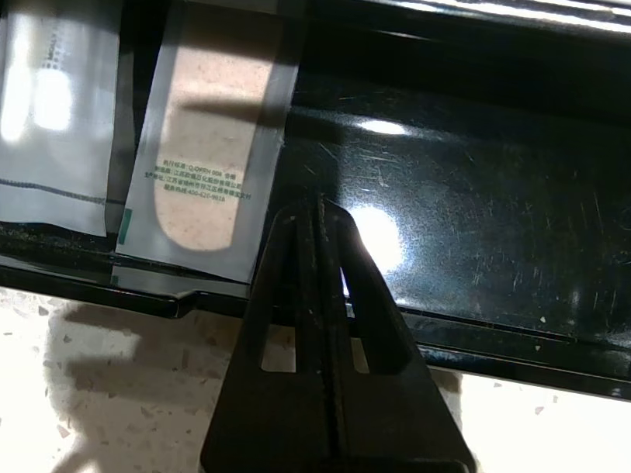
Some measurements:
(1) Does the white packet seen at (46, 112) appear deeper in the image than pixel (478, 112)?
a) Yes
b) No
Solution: b
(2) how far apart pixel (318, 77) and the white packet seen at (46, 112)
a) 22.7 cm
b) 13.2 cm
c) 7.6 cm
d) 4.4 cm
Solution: c
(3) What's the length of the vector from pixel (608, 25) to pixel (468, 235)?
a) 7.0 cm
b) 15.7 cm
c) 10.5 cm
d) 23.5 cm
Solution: a
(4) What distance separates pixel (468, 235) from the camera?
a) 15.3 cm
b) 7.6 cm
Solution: a
